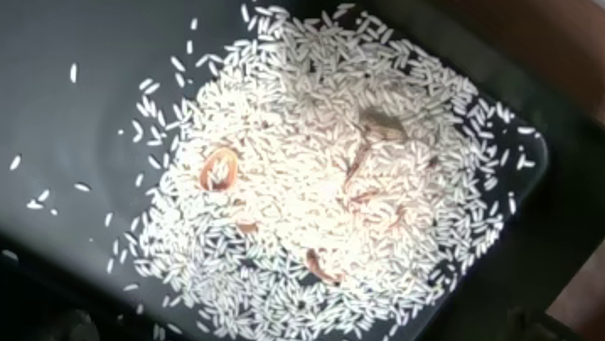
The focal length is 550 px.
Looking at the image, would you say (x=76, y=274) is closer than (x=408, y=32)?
No

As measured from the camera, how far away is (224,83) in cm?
21.2

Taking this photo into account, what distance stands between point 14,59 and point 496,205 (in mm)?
203

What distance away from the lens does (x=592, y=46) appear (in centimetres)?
22.1

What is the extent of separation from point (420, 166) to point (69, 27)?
0.15m

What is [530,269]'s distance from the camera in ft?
0.73

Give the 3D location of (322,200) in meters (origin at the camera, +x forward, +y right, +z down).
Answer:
(0.223, 0.008, 0.012)

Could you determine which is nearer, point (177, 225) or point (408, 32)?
point (408, 32)

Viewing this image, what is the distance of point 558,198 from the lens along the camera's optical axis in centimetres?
22.5

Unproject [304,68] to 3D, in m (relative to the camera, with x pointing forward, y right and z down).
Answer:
(0.212, 0.001, -0.040)

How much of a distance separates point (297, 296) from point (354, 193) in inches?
2.08

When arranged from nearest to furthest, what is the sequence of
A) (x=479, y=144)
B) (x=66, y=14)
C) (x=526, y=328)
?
(x=526, y=328) → (x=66, y=14) → (x=479, y=144)

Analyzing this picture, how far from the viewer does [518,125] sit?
0.23 metres

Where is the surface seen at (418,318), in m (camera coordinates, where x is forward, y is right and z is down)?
(0.244, 0.051, 0.065)

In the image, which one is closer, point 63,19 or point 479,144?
point 63,19

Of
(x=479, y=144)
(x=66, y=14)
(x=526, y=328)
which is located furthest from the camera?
(x=479, y=144)

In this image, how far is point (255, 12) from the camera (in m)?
0.21

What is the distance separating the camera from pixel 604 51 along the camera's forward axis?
0.728 ft

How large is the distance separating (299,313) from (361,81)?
0.10 meters

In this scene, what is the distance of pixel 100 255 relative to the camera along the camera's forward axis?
229 millimetres

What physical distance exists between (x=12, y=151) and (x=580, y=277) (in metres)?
0.24

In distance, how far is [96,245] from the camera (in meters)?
0.23

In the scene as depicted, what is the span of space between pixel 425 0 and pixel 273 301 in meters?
0.14
